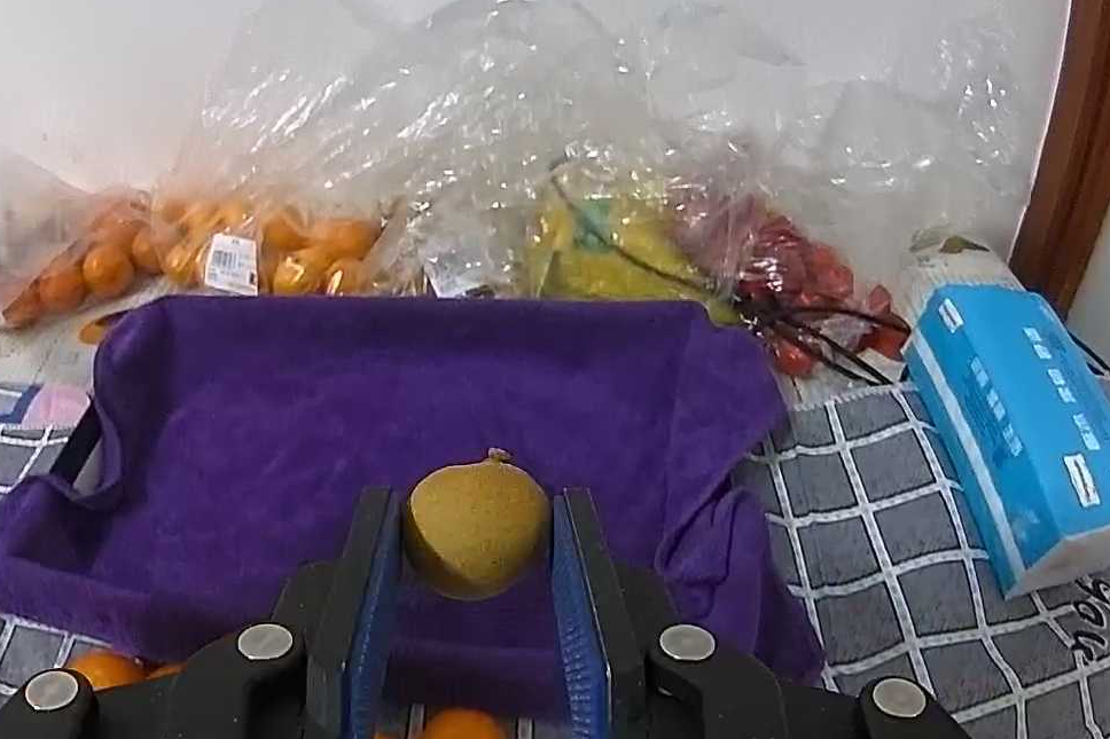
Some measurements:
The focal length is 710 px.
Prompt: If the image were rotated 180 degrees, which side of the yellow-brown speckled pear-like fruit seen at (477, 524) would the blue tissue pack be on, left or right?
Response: Left

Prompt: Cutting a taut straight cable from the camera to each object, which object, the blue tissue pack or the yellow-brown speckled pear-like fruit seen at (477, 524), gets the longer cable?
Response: The blue tissue pack

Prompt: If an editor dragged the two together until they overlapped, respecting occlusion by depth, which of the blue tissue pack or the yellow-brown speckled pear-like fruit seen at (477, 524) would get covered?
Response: The blue tissue pack

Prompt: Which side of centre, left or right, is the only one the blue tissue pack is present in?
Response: Right

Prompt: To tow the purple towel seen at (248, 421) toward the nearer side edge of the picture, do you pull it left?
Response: Yes

